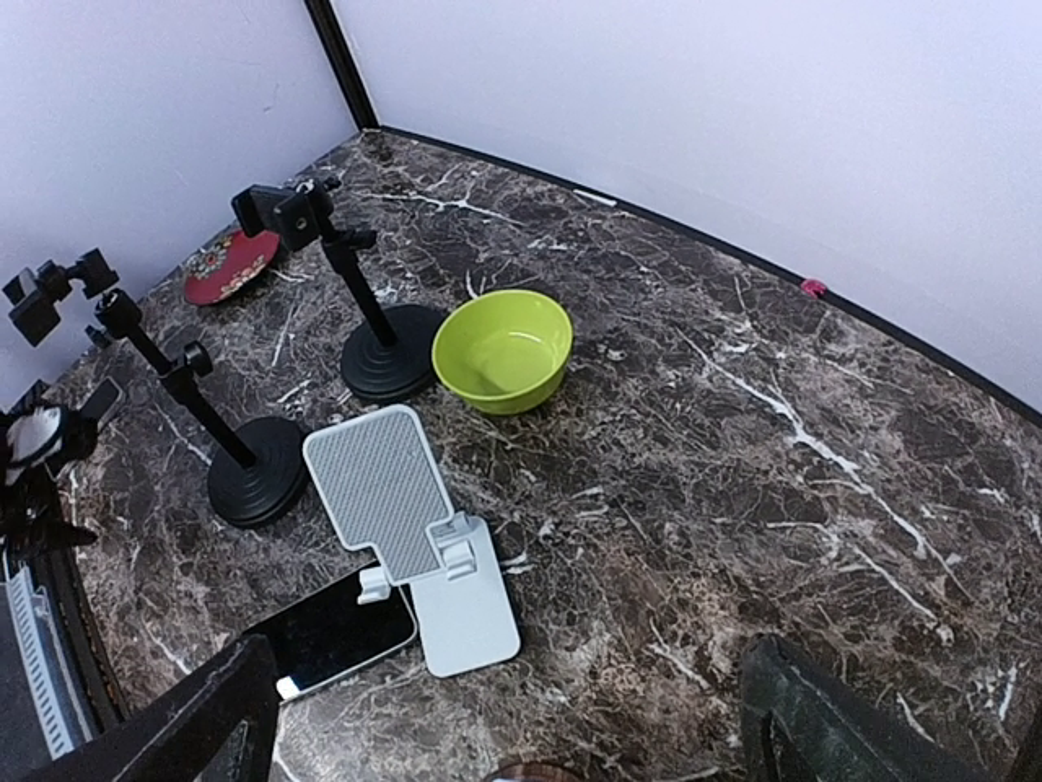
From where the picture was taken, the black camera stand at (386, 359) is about 50.1 cm away.
